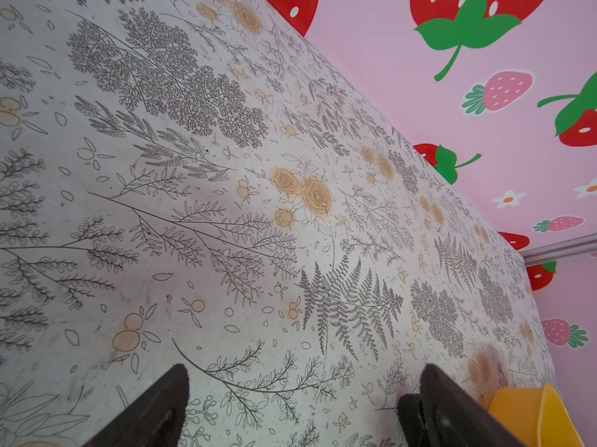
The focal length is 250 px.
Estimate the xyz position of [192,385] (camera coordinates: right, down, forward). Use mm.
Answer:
(-67, 96, 157)

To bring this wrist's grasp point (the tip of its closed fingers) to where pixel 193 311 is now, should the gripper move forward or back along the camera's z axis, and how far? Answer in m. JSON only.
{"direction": "forward", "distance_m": 0.080}

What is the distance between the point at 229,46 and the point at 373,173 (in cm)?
23.3

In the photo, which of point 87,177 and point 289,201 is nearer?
point 87,177

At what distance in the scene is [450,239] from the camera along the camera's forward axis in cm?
44.8

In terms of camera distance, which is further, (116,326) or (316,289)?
(316,289)

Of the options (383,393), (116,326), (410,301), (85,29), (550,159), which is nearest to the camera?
(116,326)

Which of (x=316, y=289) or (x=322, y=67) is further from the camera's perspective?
(x=322, y=67)

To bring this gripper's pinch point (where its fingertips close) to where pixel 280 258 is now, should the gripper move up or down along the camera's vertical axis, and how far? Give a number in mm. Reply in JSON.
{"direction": "up", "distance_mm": 24}

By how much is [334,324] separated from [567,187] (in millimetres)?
655

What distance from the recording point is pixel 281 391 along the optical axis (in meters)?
0.186

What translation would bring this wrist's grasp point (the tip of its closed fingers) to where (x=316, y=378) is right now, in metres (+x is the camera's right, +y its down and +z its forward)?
(0.013, 0.068, 0.114)

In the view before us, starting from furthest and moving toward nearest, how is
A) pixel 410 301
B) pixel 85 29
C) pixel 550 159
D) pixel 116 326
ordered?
pixel 550 159 > pixel 410 301 > pixel 85 29 > pixel 116 326

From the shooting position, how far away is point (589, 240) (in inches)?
24.88

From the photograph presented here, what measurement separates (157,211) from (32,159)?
6.8 centimetres

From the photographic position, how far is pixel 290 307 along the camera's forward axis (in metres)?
0.215

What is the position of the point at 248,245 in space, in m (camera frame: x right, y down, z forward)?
(-0.042, 0.018, 0.212)

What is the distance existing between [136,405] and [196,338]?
0.100 meters

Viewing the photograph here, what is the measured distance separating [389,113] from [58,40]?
456 mm

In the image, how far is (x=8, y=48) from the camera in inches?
6.52

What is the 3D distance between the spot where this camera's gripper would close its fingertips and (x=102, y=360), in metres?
0.120

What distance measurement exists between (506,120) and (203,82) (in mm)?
515

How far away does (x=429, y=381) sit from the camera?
0.083 metres

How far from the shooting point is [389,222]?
0.349 m

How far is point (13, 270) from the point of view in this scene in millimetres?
132

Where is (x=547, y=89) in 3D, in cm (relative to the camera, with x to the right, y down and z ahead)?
(40.6, -20.4, 40.2)

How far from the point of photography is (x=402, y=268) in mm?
330
